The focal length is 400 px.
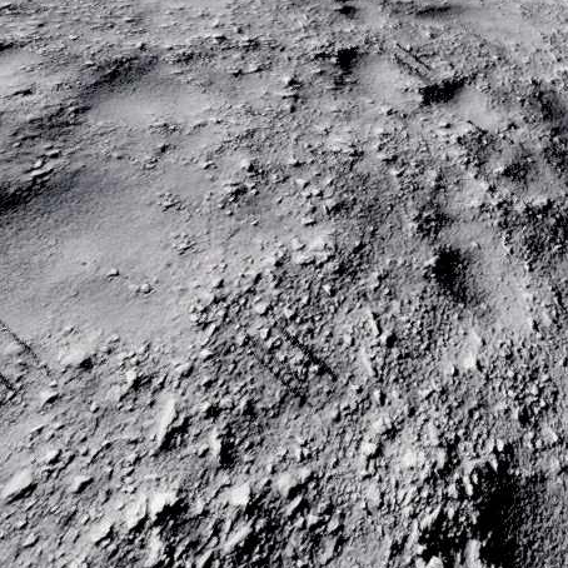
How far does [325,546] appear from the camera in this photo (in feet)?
5.21

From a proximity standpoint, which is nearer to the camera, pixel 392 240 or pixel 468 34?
pixel 392 240

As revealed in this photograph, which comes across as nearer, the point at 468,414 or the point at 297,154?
the point at 468,414

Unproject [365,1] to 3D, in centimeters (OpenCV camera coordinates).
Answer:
(110, -381, 503)

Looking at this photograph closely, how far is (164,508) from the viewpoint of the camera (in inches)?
64.6

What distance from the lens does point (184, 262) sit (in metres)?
2.31

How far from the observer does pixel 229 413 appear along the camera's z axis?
73.0 inches

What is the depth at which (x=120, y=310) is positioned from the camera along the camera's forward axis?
2111 mm

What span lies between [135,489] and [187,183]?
1782 mm

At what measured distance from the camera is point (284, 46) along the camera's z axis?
3999 millimetres

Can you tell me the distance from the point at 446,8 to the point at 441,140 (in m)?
3.48

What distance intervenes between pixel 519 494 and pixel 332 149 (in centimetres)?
245

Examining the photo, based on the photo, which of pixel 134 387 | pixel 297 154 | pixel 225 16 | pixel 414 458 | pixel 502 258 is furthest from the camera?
pixel 225 16

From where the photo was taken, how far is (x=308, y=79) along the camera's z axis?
12.0 ft

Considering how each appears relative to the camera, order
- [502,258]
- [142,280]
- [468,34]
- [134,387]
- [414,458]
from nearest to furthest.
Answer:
1. [414,458]
2. [134,387]
3. [142,280]
4. [502,258]
5. [468,34]

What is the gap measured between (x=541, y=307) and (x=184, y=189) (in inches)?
92.4

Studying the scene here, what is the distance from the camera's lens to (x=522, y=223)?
2.71 m

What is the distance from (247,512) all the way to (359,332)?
0.96 metres

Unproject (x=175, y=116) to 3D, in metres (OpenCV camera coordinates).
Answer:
(-0.83, -1.31, 3.11)

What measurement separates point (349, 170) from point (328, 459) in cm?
198

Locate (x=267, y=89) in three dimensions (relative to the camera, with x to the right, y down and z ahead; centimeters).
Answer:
(-14, -174, 347)

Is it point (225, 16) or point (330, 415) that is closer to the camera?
point (330, 415)

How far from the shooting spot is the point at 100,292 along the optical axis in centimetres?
217
